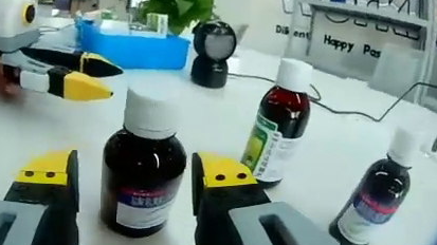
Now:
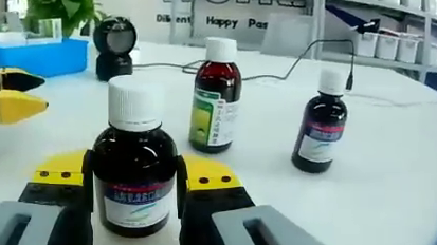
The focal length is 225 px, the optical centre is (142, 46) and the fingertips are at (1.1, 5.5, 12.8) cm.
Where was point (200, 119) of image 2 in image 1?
[253, 148]
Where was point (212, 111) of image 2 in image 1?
[265, 142]
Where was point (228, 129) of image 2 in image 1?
[276, 166]
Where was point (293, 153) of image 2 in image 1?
[335, 219]
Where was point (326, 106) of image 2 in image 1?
[388, 176]
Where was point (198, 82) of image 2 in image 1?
[262, 106]
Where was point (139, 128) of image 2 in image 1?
[149, 135]
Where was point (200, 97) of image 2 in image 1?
[258, 124]
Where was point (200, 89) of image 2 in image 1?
[261, 114]
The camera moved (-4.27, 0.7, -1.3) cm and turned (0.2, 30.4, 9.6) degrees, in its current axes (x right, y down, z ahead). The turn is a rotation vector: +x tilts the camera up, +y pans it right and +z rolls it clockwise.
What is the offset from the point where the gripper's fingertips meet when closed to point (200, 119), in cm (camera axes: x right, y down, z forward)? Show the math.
Same point in image 1: (253, 148)
Lens distortion: too large to triangulate
Depth ≈ 20.3 cm
Right of the camera ≈ 5.6 cm
Down from the camera ≈ 7.0 cm
From the fingertips = (right, down, depth) - fingertips = (5.6, 7.0, 20.3) - (1.1, 5.5, 12.8) = (4.5, 1.5, 7.5) cm
Between the fingers? no
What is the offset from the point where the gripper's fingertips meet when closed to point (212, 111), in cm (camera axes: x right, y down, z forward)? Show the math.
Same point in image 1: (265, 142)
Lens distortion: too large to triangulate
Depth ≈ 19.5 cm
Right of the camera ≈ 6.5 cm
Down from the camera ≈ 6.0 cm
From the fingertips = (right, down, depth) - fingertips = (6.5, 6.0, 19.5) - (1.1, 5.5, 12.8) = (5.4, 0.5, 6.7) cm
Between the fingers? no
